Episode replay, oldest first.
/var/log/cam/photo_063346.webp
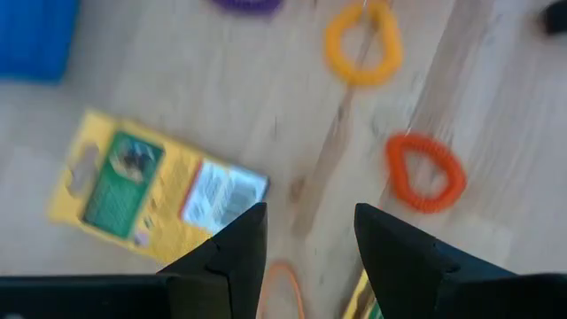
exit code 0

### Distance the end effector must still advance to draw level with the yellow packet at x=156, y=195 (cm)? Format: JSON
{"value_cm": 6.1}

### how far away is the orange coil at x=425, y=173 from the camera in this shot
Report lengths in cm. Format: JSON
{"value_cm": 18.8}

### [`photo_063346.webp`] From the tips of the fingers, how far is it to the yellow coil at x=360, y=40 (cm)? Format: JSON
{"value_cm": 13.0}

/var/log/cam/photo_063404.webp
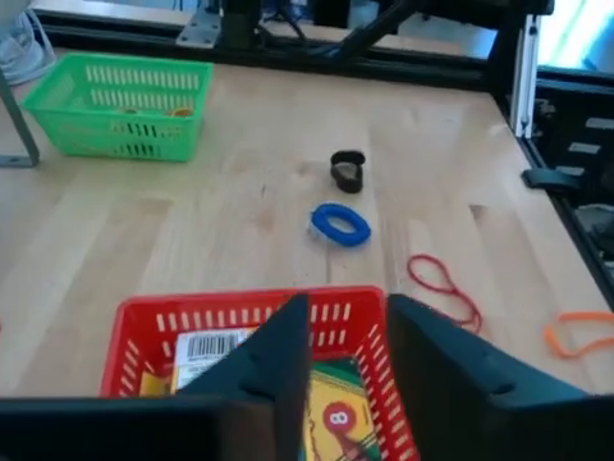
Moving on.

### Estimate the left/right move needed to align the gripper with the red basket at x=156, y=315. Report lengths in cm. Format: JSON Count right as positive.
{"right_cm": -9.8}

